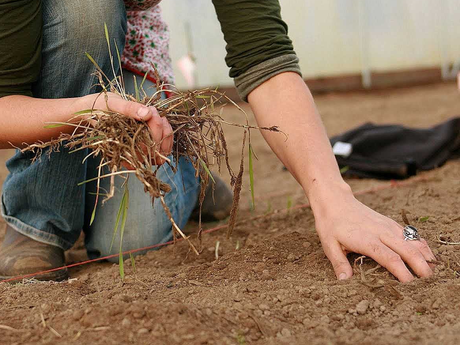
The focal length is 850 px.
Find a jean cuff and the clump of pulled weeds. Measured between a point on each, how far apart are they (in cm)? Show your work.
Jean cuff: pixel (34, 231), depth ≈ 144.3 cm
Clump of pulled weeds: pixel (141, 146), depth ≈ 115.0 cm
Difference in the image plane ≈ 23.4 cm
Depth difference = 144.3 - 115.0 = 29.3 cm
Total distance = √(difference in the image plane² + depth difference²) = √(23.4² + 29.3²) = 37.5 cm
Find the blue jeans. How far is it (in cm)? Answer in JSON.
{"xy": [61, 172], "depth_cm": 143.6}
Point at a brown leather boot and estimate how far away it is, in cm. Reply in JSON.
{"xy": [27, 258], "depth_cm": 139.4}
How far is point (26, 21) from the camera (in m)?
1.260
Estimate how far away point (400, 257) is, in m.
1.179
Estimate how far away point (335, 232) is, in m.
1.226
